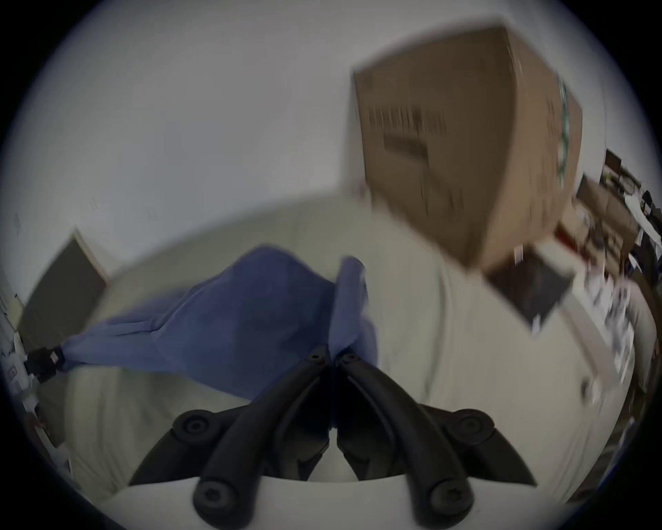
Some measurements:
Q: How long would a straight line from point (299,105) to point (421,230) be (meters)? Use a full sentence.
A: Point (299,105) and point (421,230) are 0.580 meters apart.
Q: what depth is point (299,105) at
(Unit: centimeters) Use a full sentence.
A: The range from the camera to point (299,105) is 52.8 centimeters.
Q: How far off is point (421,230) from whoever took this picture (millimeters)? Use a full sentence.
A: Point (421,230) has a depth from the camera of 447 millimeters.
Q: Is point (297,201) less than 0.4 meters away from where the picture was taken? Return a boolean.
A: false
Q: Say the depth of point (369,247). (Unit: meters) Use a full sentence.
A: The depth of point (369,247) is 0.380 meters.
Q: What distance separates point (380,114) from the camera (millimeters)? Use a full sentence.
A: The estimated depth of point (380,114) from the camera is 452 millimeters.
